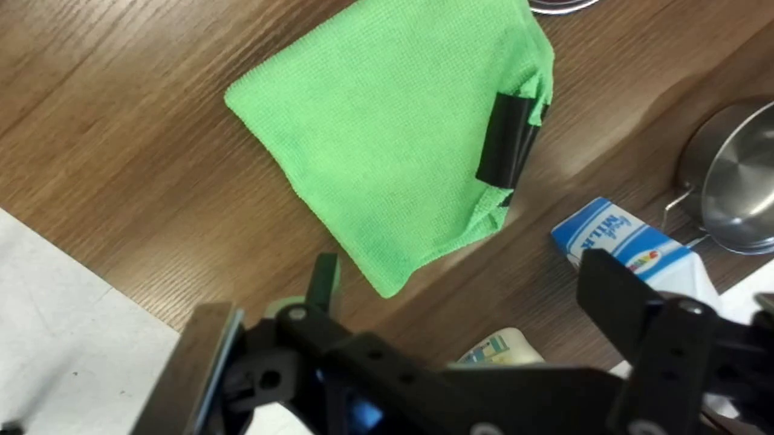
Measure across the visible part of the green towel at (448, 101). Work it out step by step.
Real span ~ 15.8 cm
Endpoints: (301, 198), (545, 38)
Span in the image = sqrt((545 - 301)**2 + (198 - 38)**2) = 292 px
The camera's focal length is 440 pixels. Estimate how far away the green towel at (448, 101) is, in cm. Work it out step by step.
Distance from the camera = focal length * real span / span in the image = 440 * 15.8 / 292 = 23.8 cm
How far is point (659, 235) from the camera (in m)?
0.223
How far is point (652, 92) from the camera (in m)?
0.262
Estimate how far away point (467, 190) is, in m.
0.267
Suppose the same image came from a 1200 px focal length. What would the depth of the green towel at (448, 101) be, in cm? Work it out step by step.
Distance from the camera = focal length * real span / span in the image = 1200 * 15.8 / 292 = 64.9 cm
